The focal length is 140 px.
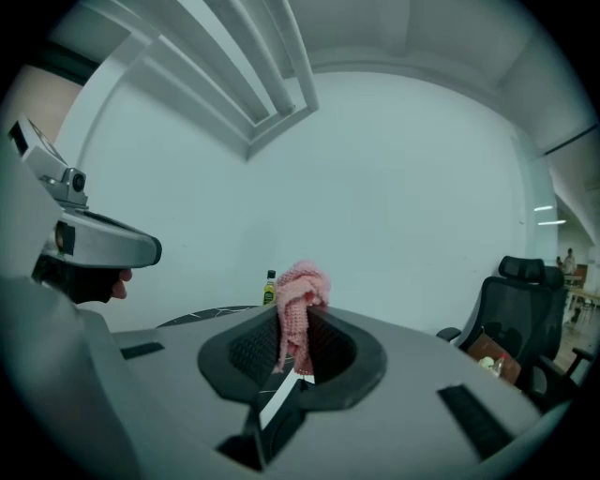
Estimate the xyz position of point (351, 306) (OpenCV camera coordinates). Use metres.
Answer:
(0.316, 0.416, 0.768)

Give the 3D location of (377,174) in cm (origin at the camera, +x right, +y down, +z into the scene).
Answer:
(46.9, -36.5, 73.8)

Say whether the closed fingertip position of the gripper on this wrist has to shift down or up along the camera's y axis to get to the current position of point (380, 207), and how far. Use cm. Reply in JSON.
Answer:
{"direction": "up", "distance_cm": 21.7}

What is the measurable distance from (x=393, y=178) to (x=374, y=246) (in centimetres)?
41.7

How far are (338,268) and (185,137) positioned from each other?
44.44 inches

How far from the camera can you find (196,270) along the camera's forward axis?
70.6 cm

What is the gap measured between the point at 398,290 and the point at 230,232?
113.4 cm

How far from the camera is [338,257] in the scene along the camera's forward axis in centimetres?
79.9

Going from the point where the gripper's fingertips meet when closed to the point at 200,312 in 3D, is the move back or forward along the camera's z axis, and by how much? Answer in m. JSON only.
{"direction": "forward", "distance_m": 0.379}

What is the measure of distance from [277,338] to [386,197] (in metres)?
0.875

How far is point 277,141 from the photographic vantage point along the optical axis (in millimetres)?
936

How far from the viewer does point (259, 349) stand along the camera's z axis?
0.071m

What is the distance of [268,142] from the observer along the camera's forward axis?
95.7 centimetres

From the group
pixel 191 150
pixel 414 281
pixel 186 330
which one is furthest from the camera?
pixel 414 281

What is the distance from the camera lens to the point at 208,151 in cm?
70.0

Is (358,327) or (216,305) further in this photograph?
(216,305)

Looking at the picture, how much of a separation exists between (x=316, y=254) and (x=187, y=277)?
29.73 inches

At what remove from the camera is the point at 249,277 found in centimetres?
97.2

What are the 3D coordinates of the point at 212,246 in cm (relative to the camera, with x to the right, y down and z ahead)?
(-53.7, 6.1, 80.9)

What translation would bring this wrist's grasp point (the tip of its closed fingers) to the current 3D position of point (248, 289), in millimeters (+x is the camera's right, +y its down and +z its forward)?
(-353, 334, 865)

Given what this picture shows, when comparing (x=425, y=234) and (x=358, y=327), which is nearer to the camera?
(x=358, y=327)

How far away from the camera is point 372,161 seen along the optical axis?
2.443ft

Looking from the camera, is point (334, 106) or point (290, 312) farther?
point (334, 106)

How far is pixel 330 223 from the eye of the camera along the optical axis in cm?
81.7

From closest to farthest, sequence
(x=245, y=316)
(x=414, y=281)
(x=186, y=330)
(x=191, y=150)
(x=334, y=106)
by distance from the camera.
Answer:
(x=186, y=330), (x=245, y=316), (x=191, y=150), (x=414, y=281), (x=334, y=106)

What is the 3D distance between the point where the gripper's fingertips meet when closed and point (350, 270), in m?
0.752

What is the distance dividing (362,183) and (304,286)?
838 mm
